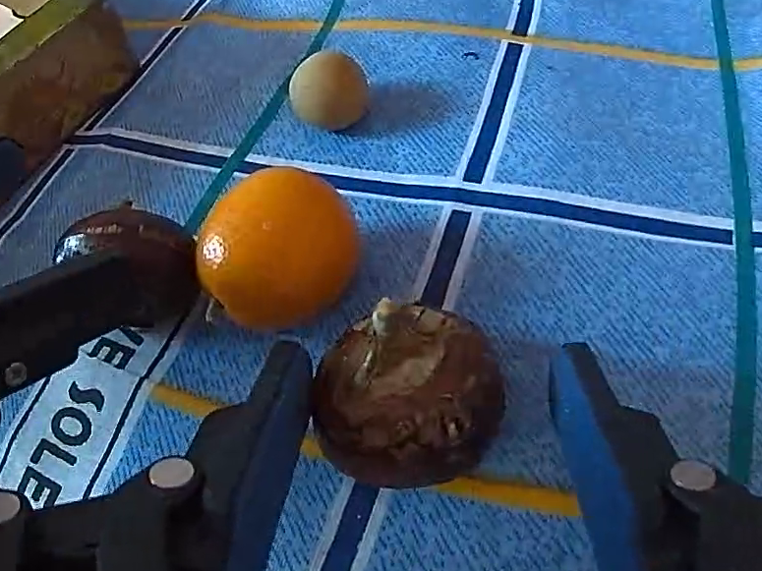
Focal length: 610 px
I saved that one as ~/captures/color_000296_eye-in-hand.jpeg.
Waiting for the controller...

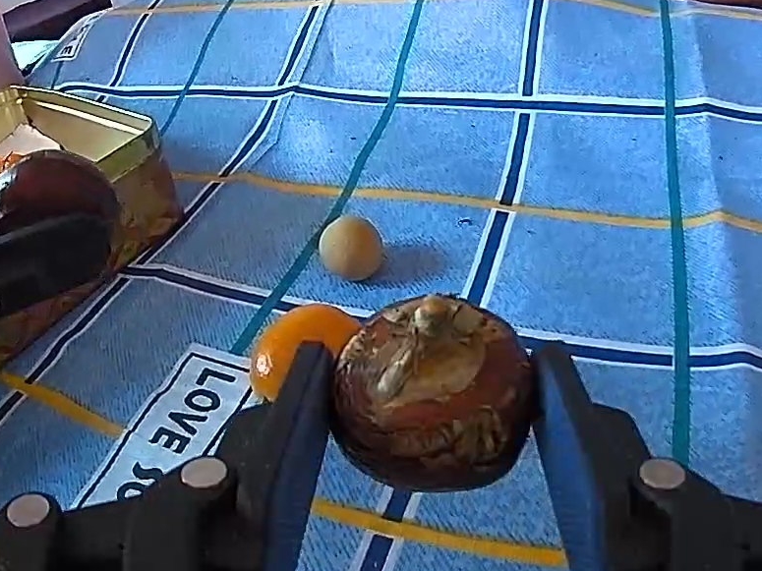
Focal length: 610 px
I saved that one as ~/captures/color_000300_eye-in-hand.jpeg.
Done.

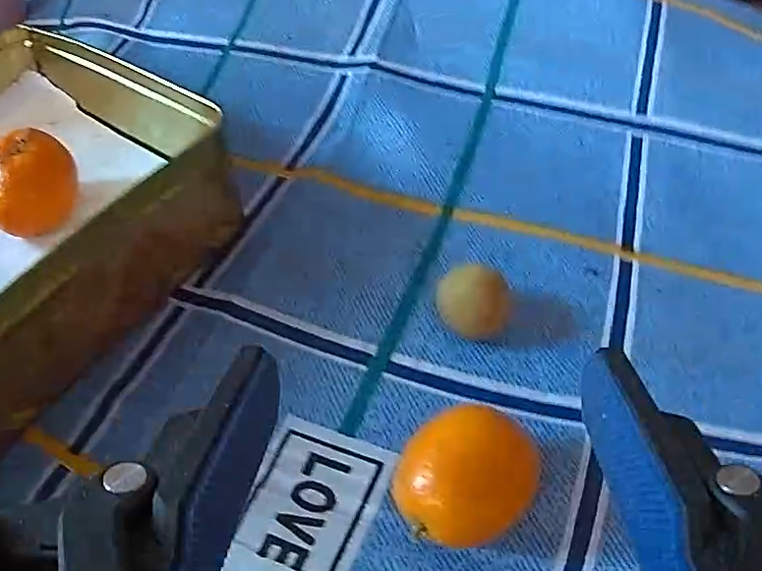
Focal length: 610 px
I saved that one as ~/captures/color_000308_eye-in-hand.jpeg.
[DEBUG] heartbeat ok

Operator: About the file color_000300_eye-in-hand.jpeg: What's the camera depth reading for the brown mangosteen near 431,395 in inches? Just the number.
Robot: 4.0
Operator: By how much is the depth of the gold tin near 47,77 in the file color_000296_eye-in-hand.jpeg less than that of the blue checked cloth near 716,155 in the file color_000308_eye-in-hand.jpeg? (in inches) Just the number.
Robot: 3.1
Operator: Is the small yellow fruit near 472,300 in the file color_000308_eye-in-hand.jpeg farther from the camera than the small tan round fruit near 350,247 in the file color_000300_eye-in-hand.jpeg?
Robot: no
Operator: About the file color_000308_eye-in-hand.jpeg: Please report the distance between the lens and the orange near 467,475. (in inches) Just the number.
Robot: 5.5
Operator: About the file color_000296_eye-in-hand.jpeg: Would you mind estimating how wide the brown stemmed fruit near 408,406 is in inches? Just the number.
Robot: 1.4
